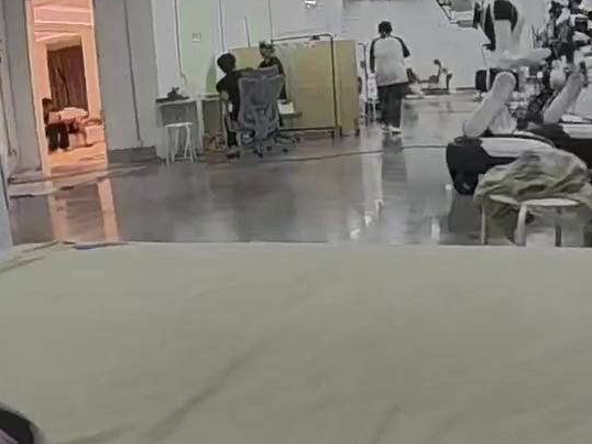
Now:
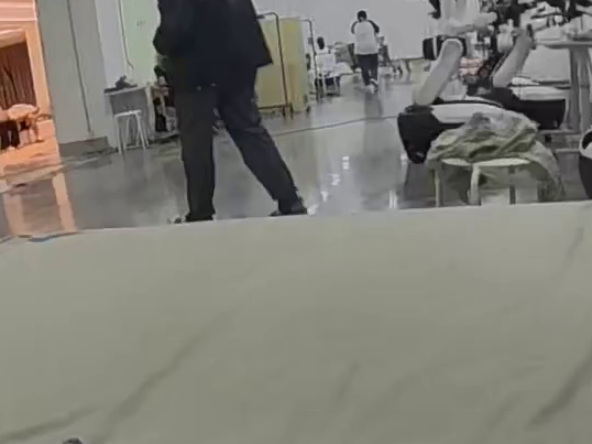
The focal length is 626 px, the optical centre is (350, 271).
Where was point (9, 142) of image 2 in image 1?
[57, 144]
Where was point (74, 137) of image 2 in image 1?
[122, 144]
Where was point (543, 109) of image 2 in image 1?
[591, 148]
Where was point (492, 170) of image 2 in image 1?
[539, 209]
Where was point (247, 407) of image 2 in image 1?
[285, 438]
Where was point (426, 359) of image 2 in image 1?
[468, 403]
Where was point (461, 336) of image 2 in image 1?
[504, 381]
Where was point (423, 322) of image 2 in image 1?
[466, 363]
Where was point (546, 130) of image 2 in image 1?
out of view
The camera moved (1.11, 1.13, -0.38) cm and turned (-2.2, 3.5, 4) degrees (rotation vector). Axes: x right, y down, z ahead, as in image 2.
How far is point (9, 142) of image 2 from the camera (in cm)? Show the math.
Match in image 1: (57, 144)
Lens distortion: too large to triangulate
Depth ≈ 727.2 cm
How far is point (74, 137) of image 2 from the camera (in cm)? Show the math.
Match in image 1: (122, 144)
Lens distortion: too large to triangulate
Depth ≈ 709.0 cm
